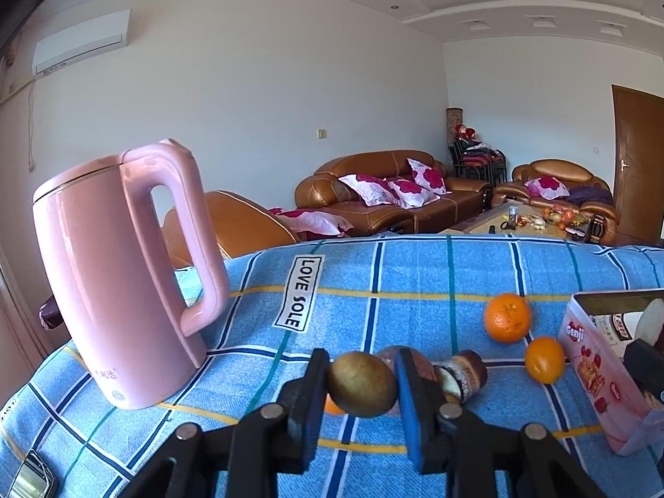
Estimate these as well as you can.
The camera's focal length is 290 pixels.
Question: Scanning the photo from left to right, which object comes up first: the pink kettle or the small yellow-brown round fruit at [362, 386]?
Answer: the pink kettle

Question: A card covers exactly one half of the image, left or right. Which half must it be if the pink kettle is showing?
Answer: right

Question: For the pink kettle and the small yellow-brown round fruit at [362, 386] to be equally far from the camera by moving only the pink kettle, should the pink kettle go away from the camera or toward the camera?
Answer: toward the camera

